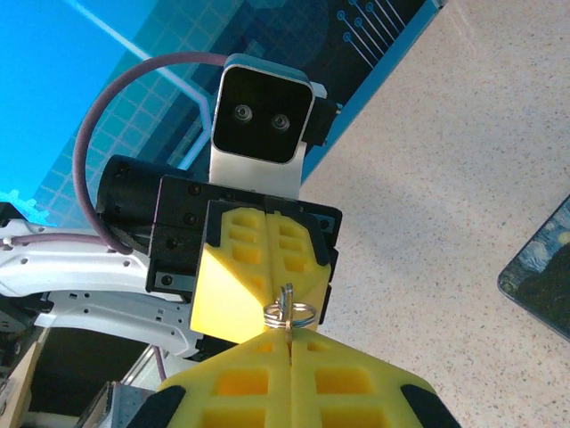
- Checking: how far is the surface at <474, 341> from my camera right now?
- 37.5 cm
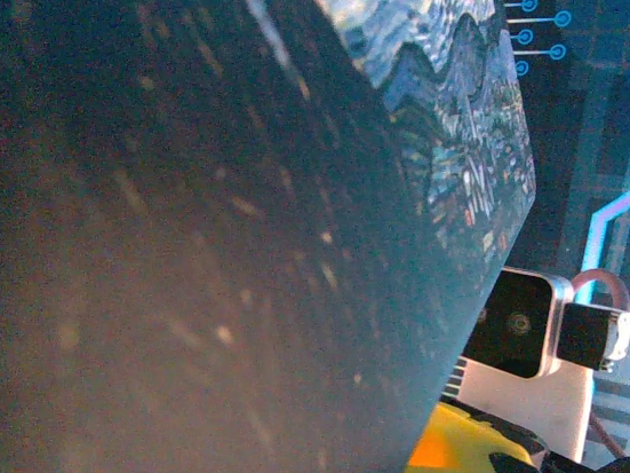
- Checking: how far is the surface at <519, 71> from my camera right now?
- 55.7 cm
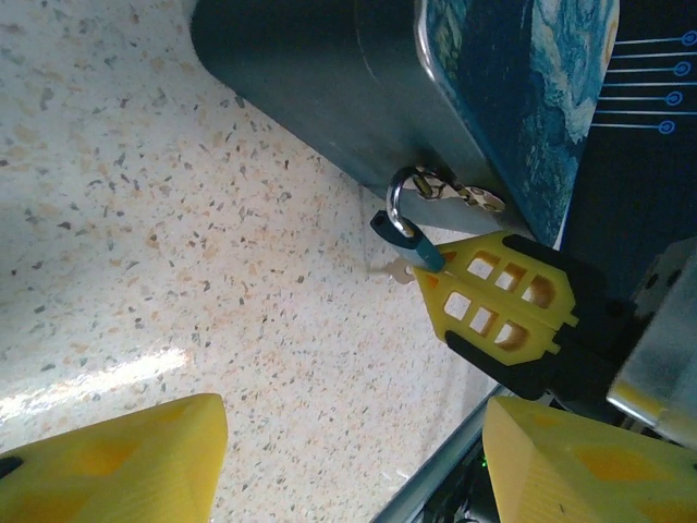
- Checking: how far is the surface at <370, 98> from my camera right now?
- 10.3 cm
